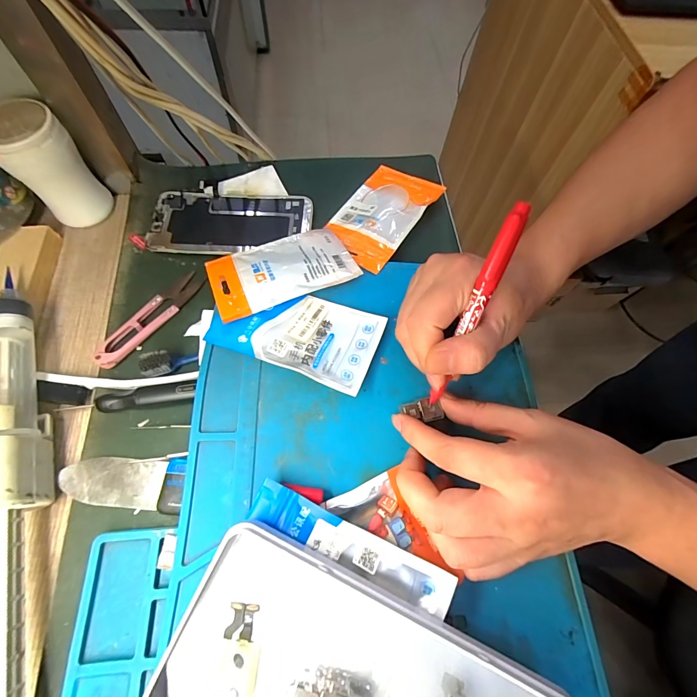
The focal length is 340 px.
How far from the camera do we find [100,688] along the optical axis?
186 millimetres

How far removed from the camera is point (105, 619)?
0.660 feet

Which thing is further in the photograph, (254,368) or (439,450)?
(254,368)

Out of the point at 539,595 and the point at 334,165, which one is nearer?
the point at 539,595

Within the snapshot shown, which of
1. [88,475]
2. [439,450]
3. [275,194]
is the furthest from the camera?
[275,194]

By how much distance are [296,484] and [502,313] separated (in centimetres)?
17.2

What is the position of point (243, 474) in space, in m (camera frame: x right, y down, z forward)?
(-0.068, 0.082, 0.224)

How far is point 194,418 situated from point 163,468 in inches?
1.60

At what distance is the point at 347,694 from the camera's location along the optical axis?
0.542 ft

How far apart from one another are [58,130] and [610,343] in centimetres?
140.4

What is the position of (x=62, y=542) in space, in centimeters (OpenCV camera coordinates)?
(-18.2, 12.3, 21.9)

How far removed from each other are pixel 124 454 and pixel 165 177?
0.259m

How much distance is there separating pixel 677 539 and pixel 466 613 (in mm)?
121

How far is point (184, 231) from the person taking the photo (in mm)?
317

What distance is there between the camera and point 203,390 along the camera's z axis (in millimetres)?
242

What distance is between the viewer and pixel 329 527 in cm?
20.4

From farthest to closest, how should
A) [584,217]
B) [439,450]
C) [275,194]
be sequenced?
[275,194] > [584,217] > [439,450]

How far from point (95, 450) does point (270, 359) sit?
13.5cm

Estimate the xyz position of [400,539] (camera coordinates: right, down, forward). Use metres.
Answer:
(0.031, 0.114, 0.207)

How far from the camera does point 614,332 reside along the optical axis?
115.5cm

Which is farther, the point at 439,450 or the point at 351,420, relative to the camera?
the point at 351,420

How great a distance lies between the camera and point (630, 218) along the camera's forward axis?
26.5 centimetres

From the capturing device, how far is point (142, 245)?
307 millimetres
